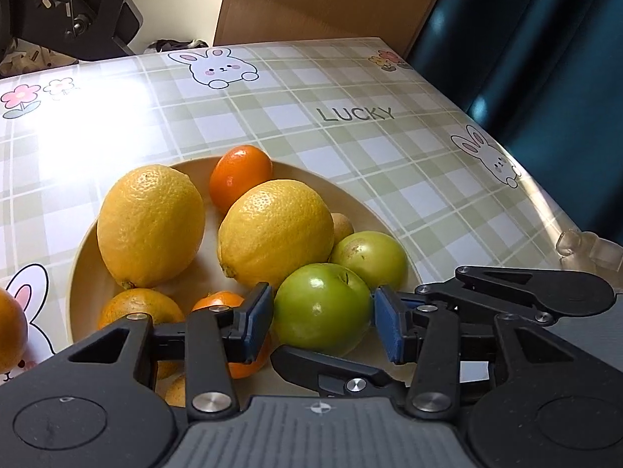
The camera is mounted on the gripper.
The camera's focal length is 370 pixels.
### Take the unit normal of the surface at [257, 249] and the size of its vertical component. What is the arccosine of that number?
37°

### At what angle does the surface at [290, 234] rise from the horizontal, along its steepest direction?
31°

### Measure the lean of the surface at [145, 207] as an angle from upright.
73°

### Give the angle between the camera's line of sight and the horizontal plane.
50°

